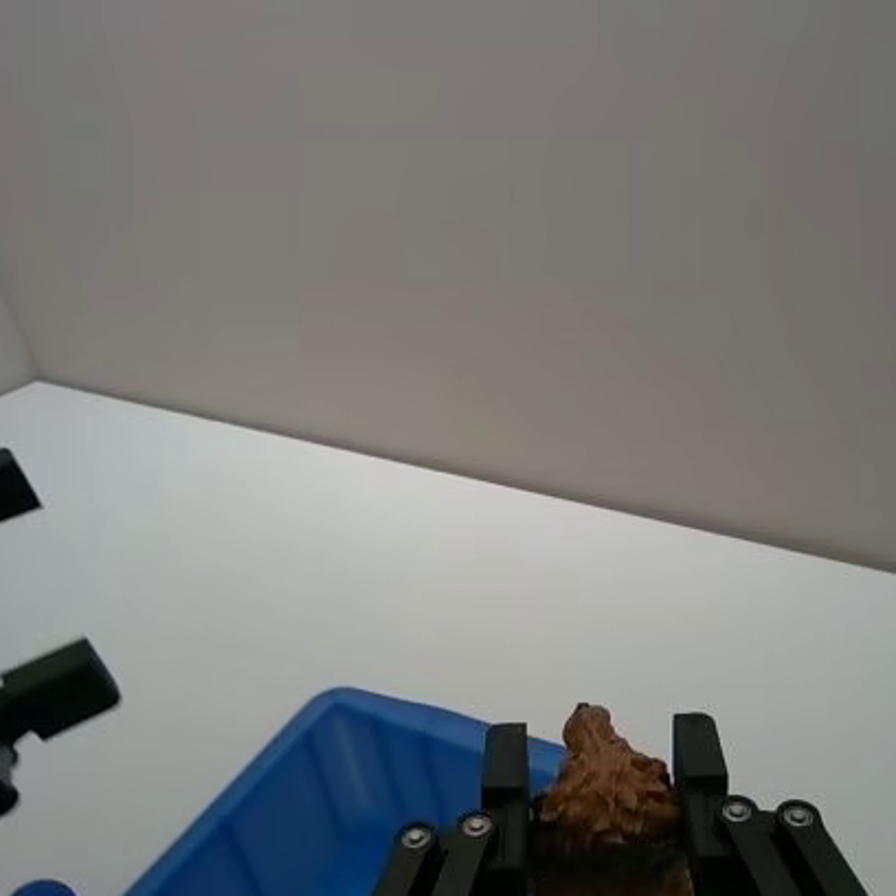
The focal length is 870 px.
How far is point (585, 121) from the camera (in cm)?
46.3
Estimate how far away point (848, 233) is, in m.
0.430
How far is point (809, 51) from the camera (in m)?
0.398
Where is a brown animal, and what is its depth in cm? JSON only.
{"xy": [611, 861], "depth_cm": 15.5}
